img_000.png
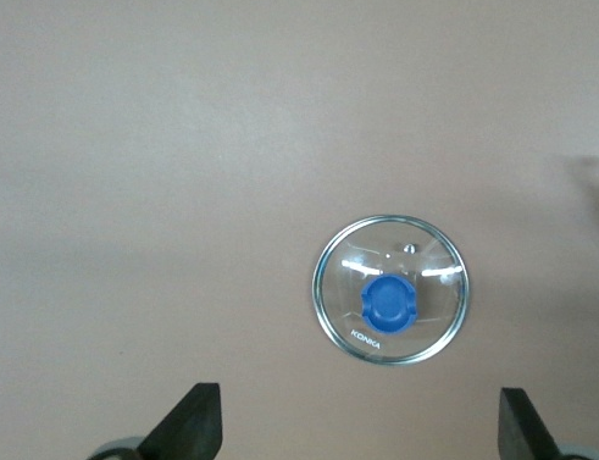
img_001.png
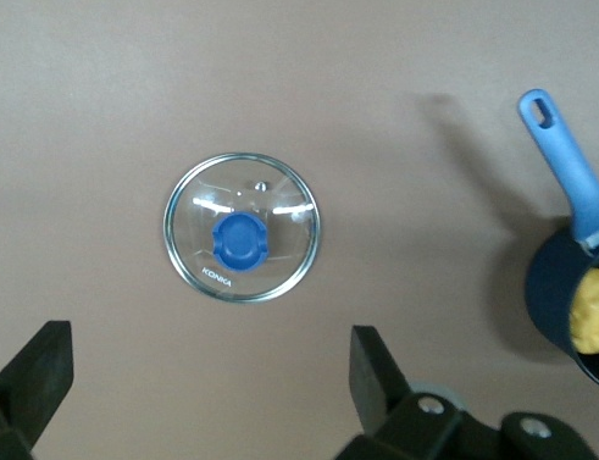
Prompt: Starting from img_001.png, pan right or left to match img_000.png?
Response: left

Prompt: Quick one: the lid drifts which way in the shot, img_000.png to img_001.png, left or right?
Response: left

